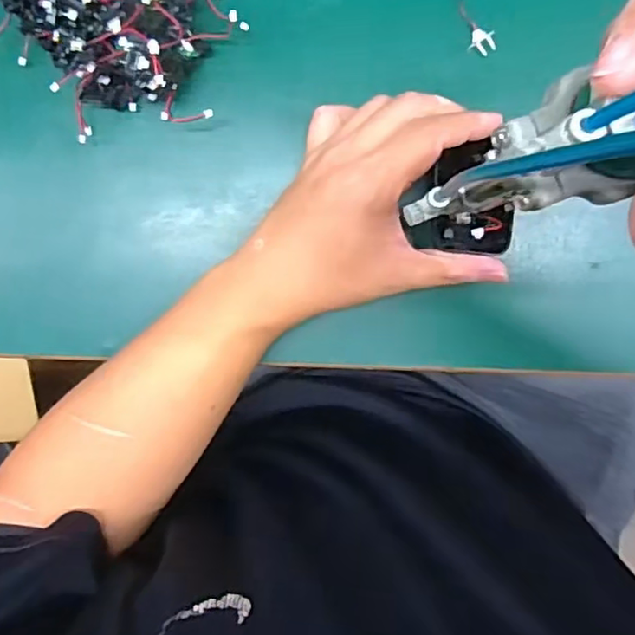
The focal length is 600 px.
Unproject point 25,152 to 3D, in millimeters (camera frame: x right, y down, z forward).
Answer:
(-199, -113, 379)

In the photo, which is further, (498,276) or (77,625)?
(498,276)

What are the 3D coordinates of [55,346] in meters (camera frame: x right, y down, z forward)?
(-0.188, 0.020, 0.407)

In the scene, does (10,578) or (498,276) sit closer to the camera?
(10,578)

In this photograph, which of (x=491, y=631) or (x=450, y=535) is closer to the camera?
(x=491, y=631)

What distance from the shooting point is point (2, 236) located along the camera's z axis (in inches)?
15.22

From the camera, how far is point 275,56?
1.212 feet

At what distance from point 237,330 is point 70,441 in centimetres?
11.7

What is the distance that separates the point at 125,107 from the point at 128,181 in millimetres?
47

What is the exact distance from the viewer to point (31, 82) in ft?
1.201

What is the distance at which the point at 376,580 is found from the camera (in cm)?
28.3

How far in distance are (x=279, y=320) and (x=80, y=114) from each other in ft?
0.606

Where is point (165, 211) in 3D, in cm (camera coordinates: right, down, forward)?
(-10.2, -7.1, 38.4)

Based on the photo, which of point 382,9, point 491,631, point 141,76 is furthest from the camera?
point 382,9

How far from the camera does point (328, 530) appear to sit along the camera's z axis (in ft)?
1.042

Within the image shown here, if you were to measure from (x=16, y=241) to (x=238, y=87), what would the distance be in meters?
0.183

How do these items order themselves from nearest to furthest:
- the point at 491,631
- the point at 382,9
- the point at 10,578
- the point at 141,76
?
1. the point at 491,631
2. the point at 10,578
3. the point at 141,76
4. the point at 382,9

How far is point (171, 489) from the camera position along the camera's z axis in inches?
14.44

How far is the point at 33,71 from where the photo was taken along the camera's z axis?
1.194 feet

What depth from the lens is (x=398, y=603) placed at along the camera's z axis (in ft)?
0.889

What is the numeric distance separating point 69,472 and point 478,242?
269 mm

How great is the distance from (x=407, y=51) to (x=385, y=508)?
0.893 ft

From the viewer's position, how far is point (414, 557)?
303 mm
